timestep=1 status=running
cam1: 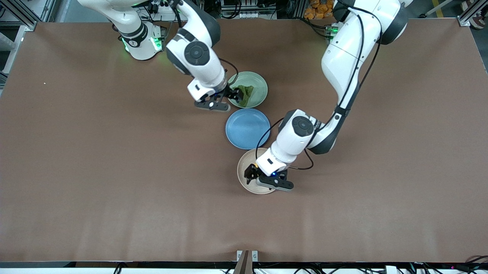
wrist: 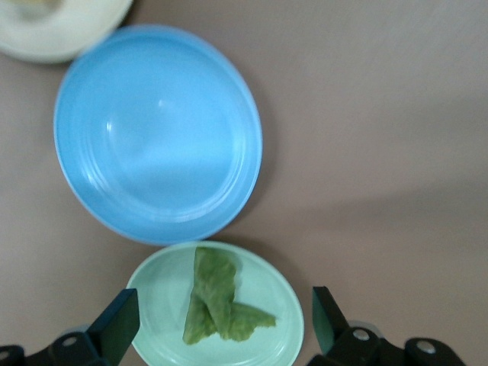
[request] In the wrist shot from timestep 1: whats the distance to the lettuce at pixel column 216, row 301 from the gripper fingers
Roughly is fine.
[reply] I'd put it at 6 in.
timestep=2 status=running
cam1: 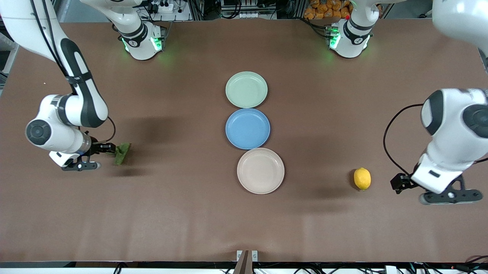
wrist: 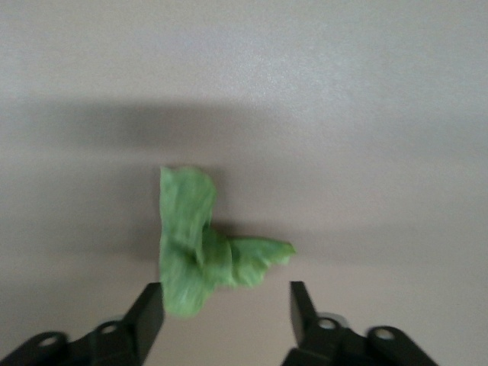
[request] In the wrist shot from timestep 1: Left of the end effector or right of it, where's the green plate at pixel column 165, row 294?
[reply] Hmm, left.
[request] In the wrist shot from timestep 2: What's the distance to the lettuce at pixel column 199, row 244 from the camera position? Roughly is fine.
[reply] 8 in from the camera.
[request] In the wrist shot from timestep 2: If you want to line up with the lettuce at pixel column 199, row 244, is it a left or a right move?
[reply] The lettuce at pixel column 199, row 244? left.
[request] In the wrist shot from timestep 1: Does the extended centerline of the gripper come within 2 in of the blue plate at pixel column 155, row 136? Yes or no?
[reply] no
